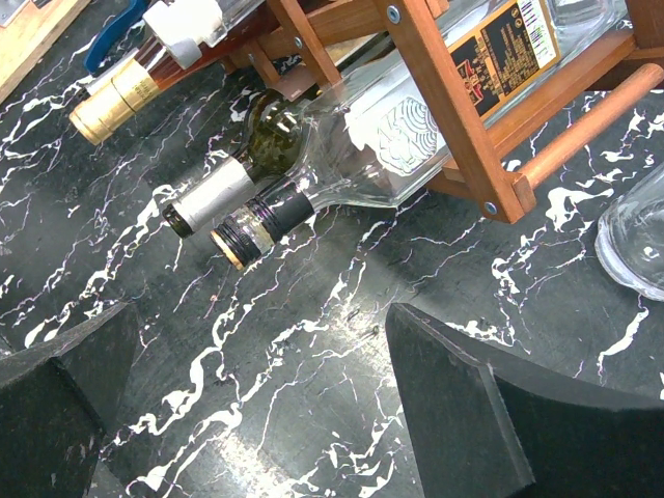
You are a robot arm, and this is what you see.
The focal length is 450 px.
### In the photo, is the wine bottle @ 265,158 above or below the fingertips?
Above

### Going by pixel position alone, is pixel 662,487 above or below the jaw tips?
Below

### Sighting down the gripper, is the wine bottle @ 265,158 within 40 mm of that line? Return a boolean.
False

